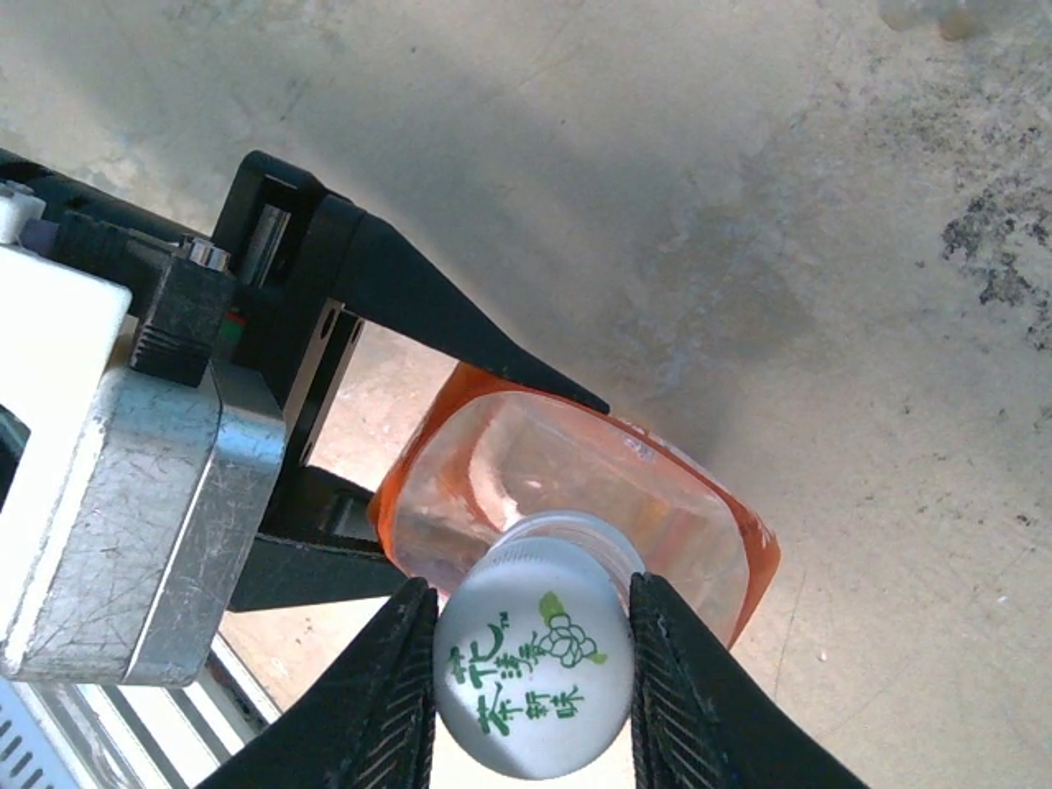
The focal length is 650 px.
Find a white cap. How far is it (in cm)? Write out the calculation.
Location: (535, 664)
Edges: (434, 657), (633, 657)
Span in the image = 633 - 434 = 199 px
Real span ≈ 2.7 cm
Depth = focal length · real span / span in the image = 650 · 2.7 / 199 = 8.8 cm
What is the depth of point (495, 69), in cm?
33.4
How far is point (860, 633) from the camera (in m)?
0.271
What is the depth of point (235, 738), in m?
0.328
